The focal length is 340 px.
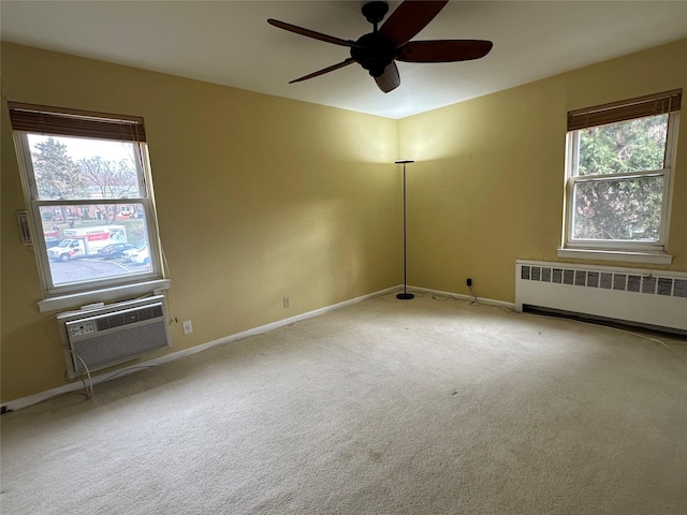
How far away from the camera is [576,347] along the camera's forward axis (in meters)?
2.84

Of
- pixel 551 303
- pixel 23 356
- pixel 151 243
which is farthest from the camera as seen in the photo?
pixel 551 303

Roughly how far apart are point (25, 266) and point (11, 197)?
46 cm

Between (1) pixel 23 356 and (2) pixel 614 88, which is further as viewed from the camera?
(2) pixel 614 88

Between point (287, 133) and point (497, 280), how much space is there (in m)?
2.90

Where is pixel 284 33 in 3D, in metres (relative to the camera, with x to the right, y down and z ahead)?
(-0.38, -1.46, 2.23)

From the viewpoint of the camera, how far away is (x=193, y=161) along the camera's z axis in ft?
9.71

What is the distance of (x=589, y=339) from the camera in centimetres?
297

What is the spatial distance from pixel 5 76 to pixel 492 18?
311cm

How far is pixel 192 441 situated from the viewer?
191 cm

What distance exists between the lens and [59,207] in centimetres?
244

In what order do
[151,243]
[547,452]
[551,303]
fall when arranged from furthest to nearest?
1. [551,303]
2. [151,243]
3. [547,452]

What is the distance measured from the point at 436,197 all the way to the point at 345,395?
2.99m

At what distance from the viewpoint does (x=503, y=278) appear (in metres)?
3.93

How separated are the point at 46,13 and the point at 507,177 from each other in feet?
13.0

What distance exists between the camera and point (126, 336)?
2.61 m

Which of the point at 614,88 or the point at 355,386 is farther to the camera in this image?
the point at 614,88

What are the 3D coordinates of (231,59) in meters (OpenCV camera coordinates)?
(-0.85, -1.50, 2.58)

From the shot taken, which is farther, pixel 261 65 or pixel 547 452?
pixel 261 65

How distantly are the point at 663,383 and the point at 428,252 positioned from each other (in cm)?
272

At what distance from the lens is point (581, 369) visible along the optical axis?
97.3 inches

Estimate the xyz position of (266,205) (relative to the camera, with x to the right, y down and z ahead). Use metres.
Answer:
(-0.79, -0.53, 3.49)

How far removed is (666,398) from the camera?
6.81 feet
